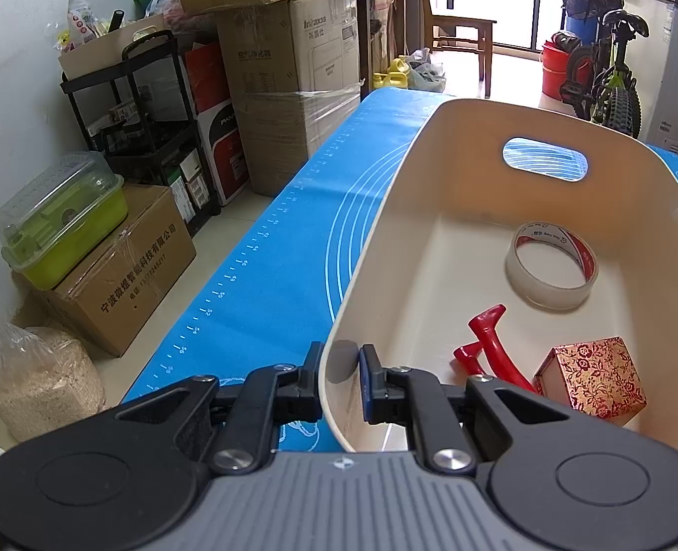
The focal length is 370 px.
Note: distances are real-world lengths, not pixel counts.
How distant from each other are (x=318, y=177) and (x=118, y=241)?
0.558 metres

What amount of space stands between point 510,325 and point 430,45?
1.867 metres

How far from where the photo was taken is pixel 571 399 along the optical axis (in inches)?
6.63

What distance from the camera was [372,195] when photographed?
1.224ft

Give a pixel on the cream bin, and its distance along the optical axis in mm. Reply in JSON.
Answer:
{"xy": [448, 216], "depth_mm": 322}

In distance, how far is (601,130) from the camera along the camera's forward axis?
231mm

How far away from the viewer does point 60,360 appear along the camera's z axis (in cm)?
60.1

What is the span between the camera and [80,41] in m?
0.590

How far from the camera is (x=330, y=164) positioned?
422 mm

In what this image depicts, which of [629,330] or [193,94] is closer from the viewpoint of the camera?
[629,330]

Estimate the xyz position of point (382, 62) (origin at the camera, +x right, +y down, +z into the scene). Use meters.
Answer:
(0.184, -0.907, 1.396)

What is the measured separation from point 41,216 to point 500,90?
7.008ft

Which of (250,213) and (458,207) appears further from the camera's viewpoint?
(250,213)

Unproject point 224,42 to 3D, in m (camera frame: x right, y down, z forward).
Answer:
(-0.305, -0.604, 0.798)

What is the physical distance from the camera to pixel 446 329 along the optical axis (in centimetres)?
25.2

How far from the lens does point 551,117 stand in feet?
0.812

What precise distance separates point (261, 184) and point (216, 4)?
1.943ft
